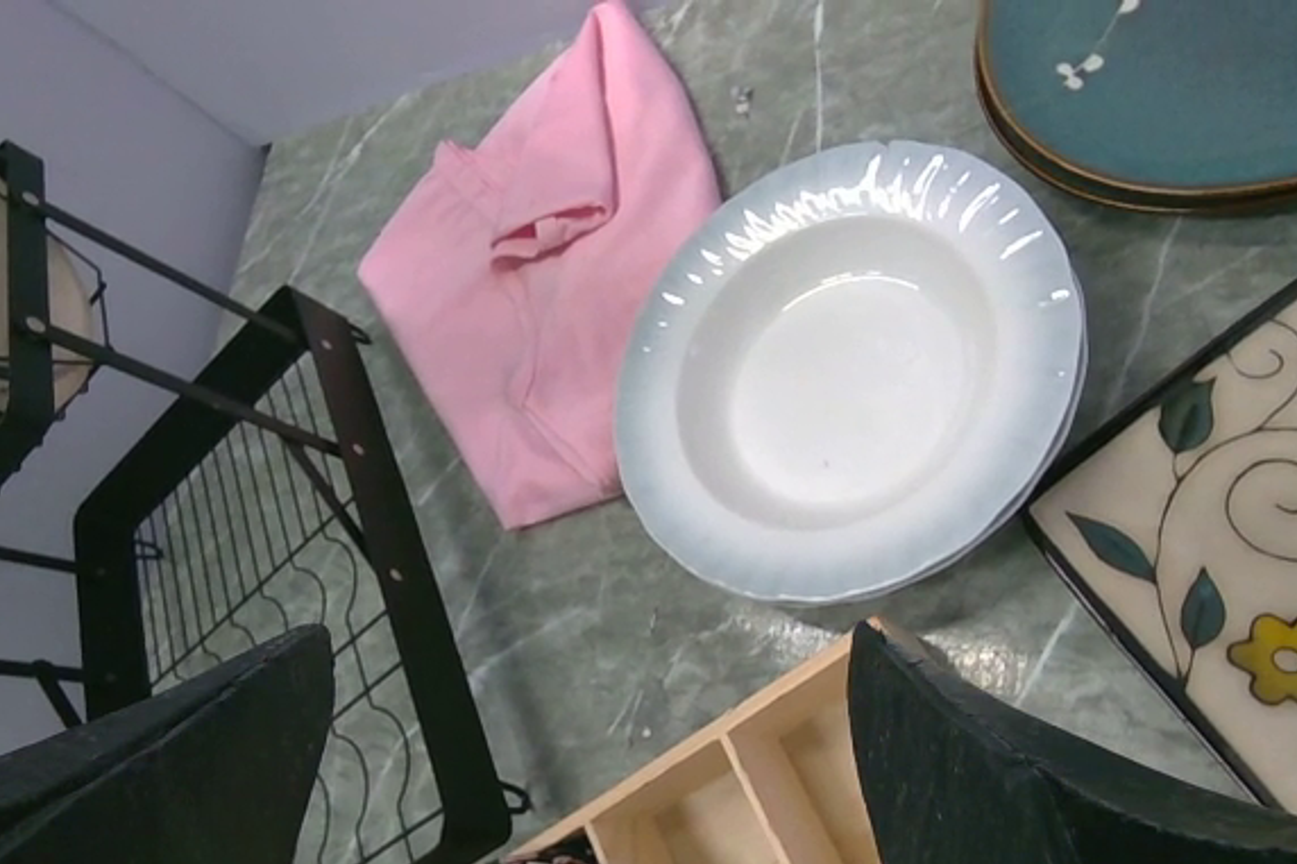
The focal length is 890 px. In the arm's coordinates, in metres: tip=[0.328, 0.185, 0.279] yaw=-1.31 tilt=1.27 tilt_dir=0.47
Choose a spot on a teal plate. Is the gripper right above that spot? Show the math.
Teal plate: at (1166, 103)
Where the gripper would land: (980, 759)
Error right in the image: about 0.111 m
Error up in the image: about 0.259 m
Image right, in the arm's axes = (cos(yaw), sin(yaw)) = (cos(-1.31), sin(-1.31)) = (0.258, -0.966)
Image up, in the arm's axes = (-sin(yaw), cos(yaw)) = (0.966, 0.258)
Move = error right * image right + error up * image up = 0.111 * (0.258, -0.966) + 0.259 * (0.966, 0.258) = (0.279, -0.040) m
New position = tip + move = (0.328, 0.185) + (0.279, -0.040) = (0.607, 0.145) m
Length of the move = sqrt(0.279^2 + (-0.040)^2) = 0.282 m
Lined up (within 0.02 m)? 0.282 >= 0.02, so no
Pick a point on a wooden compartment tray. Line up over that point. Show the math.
Wooden compartment tray: at (738, 840)
Where the gripper would land: (980, 759)
Error right in the image: about -0.107 m
Error up in the image: about -0.029 m
Image right, in the arm's axes = (cos(yaw), sin(yaw)) = (cos(-1.31), sin(-1.31)) = (0.258, -0.966)
Image up, in the arm's axes = (-sin(yaw), cos(yaw)) = (0.966, 0.258)
Move = error right * image right + error up * image up = -0.107 * (0.258, -0.966) + (-0.029) * (0.966, 0.258) = (-0.056, 0.096) m
New position = tip + move = (0.328, 0.185) + (-0.056, 0.096) = (0.272, 0.281) m
Length of the move = sqrt((-0.056)^2 + 0.096^2) = 0.111 m
Lined up to begin with (within 0.02 m)? 0.111 >= 0.02, so no
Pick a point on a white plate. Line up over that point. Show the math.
White plate: at (853, 375)
Where the gripper would land: (980, 759)
Error right in the image: about -0.030 m
Error up in the image: about 0.172 m
Image right, in the arm's axes = (cos(yaw), sin(yaw)) = (cos(-1.31), sin(-1.31)) = (0.258, -0.966)
Image up, in the arm's axes = (-sin(yaw), cos(yaw)) = (0.966, 0.258)
Move = error right * image right + error up * image up = -0.030 * (0.258, -0.966) + 0.172 * (0.966, 0.258) = (0.158, 0.073) m
New position = tip + move = (0.328, 0.185) + (0.158, 0.073) = (0.486, 0.258) m
Length of the move = sqrt(0.158^2 + 0.073^2) = 0.174 m
Lined up to begin with (within 0.02 m)? 0.174 >= 0.02, so no
